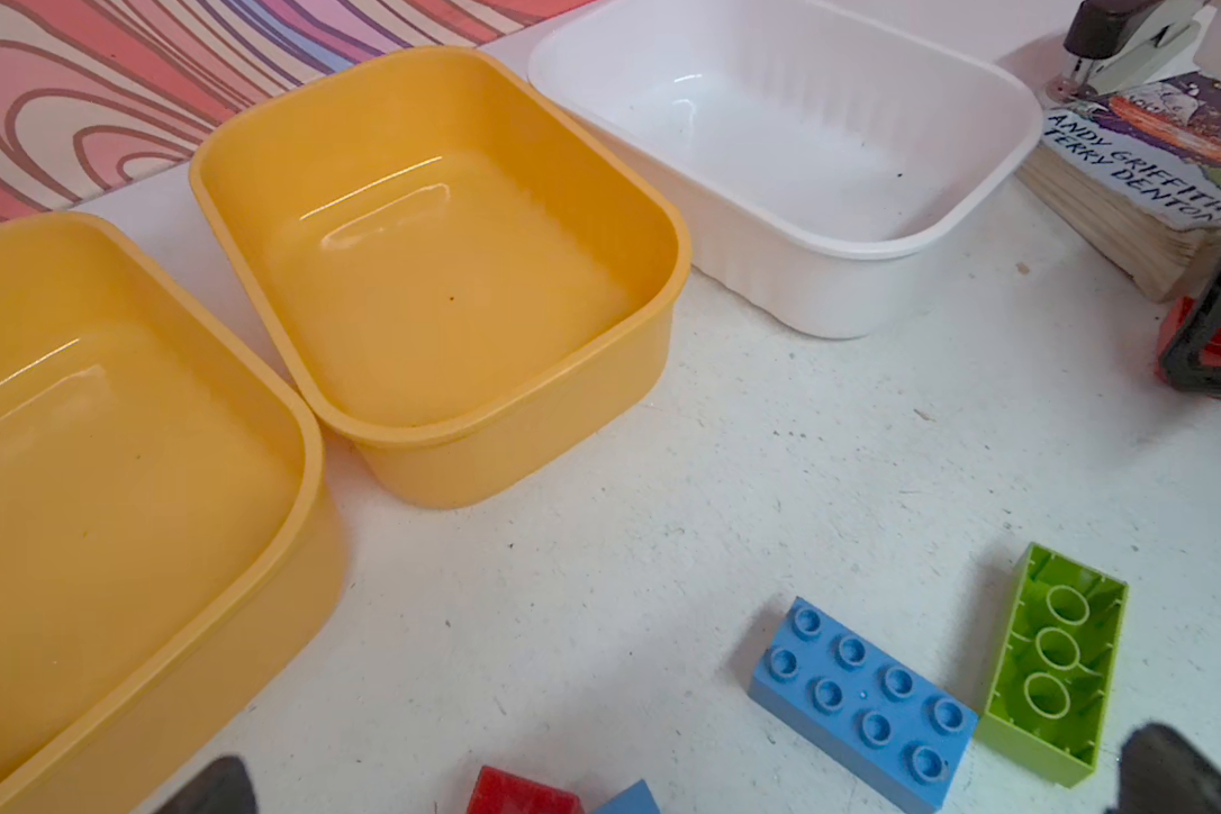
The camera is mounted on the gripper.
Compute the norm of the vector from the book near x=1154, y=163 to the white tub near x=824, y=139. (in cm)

16.7 cm

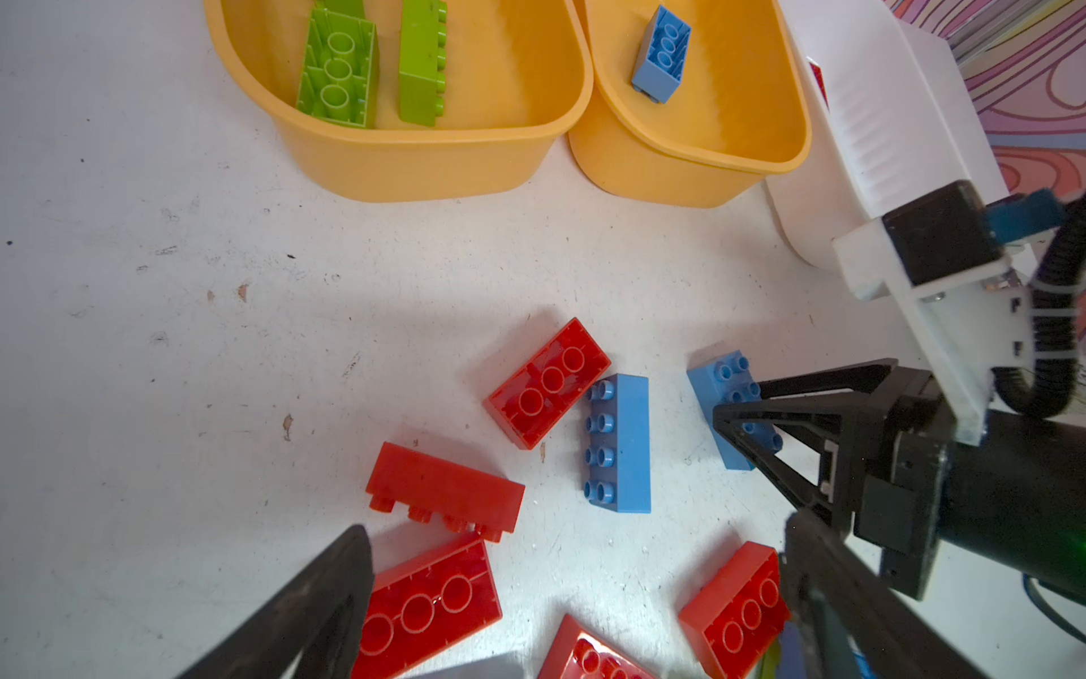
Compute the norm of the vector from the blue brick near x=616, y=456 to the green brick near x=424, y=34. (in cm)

23.2 cm

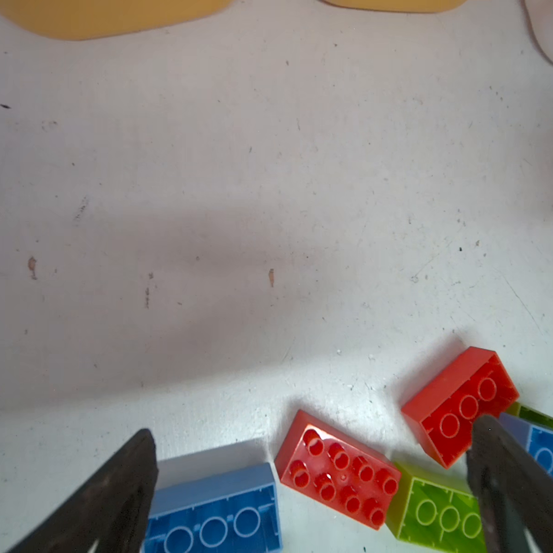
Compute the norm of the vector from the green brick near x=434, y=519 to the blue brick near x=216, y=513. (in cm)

12.5 cm

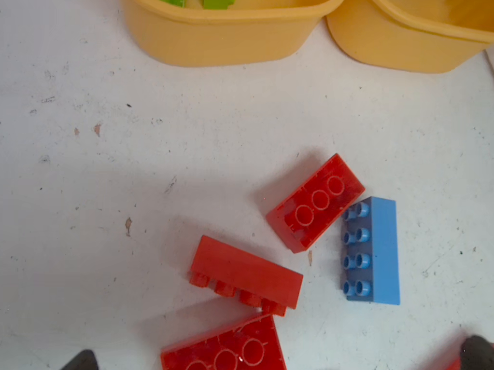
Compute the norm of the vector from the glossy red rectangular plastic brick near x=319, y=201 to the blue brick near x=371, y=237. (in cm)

4.0 cm

